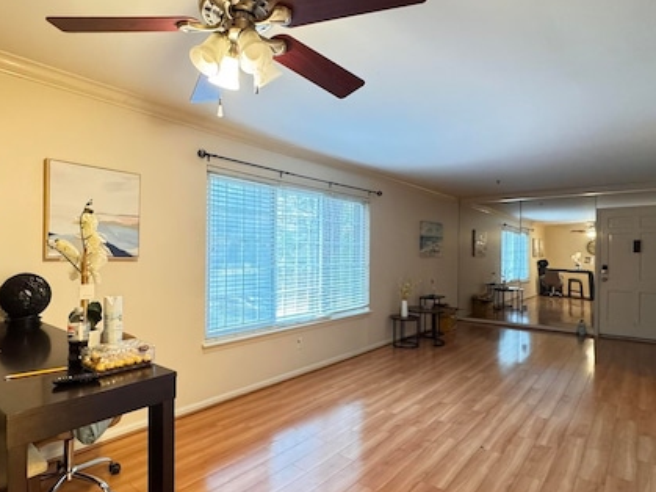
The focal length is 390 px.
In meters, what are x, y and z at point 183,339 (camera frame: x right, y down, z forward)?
(-1.18, 0.76, 3.00)

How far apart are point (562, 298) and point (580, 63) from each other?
24.8 feet

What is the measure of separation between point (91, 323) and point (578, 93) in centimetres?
317

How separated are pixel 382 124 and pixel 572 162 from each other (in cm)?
284

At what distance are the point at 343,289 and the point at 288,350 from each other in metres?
1.17

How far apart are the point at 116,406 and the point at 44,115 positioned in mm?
2031

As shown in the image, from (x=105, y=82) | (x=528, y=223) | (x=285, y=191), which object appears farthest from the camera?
(x=528, y=223)

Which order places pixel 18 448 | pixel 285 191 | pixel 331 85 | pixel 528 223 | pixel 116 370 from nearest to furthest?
pixel 18 448, pixel 116 370, pixel 331 85, pixel 285 191, pixel 528 223

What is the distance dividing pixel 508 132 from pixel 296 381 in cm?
306

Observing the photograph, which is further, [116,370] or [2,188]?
[2,188]

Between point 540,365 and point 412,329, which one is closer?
point 540,365

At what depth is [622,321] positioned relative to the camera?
21.9ft

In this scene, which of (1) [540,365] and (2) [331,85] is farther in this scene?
(1) [540,365]

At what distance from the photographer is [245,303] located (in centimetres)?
356

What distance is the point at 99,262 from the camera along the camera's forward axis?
1.42 metres

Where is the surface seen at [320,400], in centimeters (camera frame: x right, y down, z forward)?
(-10, 140, 350)

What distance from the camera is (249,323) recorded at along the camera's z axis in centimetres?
361

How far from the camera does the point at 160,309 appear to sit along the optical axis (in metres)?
2.84

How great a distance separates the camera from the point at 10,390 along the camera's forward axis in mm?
1045

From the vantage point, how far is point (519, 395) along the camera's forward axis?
12.8 feet

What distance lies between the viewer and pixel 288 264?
404 centimetres

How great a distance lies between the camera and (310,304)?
4.34 metres

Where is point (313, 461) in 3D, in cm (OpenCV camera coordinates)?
(-11, 138, 246)
